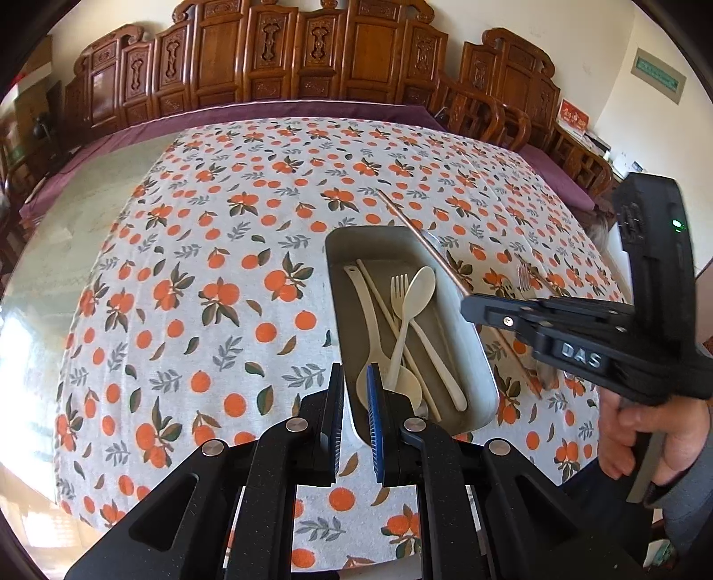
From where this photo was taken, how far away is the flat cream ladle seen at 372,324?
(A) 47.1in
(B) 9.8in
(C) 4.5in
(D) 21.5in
B
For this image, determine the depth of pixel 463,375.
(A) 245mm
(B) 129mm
A
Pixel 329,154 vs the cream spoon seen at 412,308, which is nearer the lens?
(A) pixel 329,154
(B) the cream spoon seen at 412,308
B
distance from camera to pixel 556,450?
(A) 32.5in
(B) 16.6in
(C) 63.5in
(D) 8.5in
D
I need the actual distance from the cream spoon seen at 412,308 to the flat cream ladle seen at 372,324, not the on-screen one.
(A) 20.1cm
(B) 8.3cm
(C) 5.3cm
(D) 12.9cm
C
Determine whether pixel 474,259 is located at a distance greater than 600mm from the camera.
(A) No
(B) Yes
A
